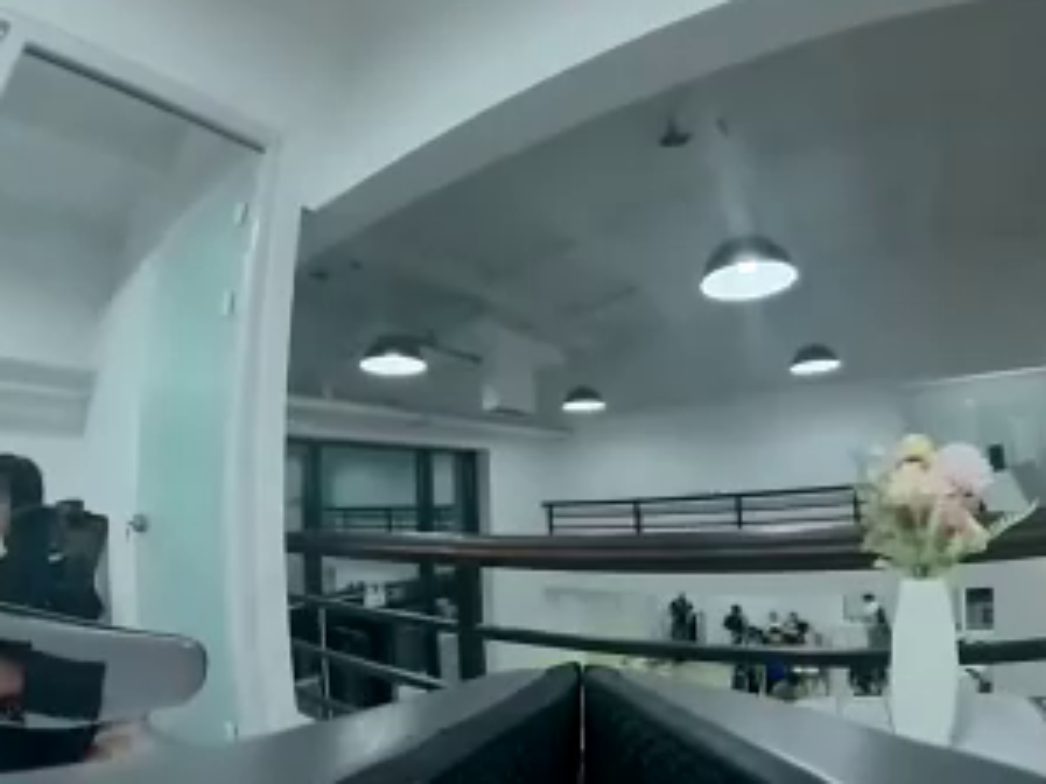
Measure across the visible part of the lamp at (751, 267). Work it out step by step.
Real size ≈ 46.0 cm
Opposite edges: (704, 267), (795, 267)
Size in pixels = 795 - 704 = 91 px
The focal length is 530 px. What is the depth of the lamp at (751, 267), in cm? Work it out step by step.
Depth = focal length × real size / size in pixels = 530 × 46.0 / 91 = 267.9 cm
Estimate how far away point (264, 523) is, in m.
1.476
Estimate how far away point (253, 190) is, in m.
1.573
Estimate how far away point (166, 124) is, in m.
1.351
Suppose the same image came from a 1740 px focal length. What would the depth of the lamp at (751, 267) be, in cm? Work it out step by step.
Depth = focal length × real size / size in pixels = 1740 × 46.0 / 91 = 879.6 cm
